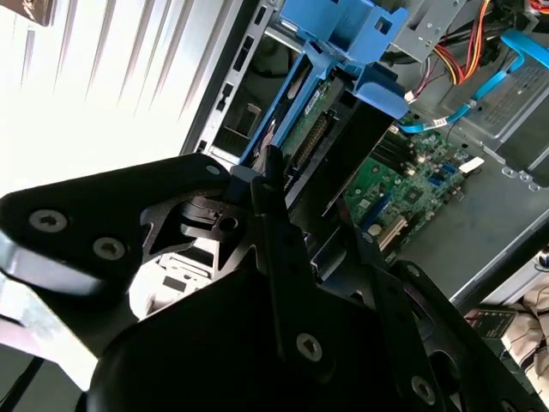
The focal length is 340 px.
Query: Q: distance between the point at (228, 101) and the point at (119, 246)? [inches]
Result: roughly 8.8 inches
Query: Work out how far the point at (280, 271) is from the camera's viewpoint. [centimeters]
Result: roughly 8.1 centimeters
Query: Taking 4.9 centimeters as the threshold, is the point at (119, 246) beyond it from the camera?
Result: yep
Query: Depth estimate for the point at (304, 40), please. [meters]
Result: roughly 0.254 meters
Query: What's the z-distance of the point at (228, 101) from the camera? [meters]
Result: roughly 0.275 meters
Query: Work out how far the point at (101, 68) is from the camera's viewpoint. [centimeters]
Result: roughly 42.3 centimeters
